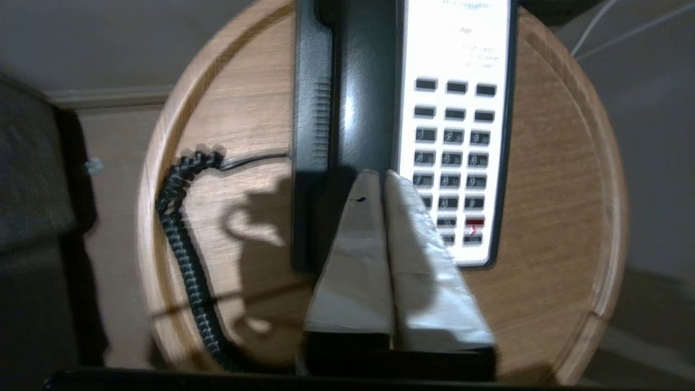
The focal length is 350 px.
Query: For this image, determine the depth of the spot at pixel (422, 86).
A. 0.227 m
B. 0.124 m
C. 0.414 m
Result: A.
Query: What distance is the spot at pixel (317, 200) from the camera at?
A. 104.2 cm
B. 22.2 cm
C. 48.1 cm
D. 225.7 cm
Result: B.
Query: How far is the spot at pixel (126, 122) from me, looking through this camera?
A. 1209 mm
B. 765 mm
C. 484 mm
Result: B.
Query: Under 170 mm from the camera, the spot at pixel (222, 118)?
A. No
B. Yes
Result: A.
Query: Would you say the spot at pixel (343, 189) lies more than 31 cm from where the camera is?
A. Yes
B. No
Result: B.
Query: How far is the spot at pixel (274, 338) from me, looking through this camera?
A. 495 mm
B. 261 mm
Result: B.
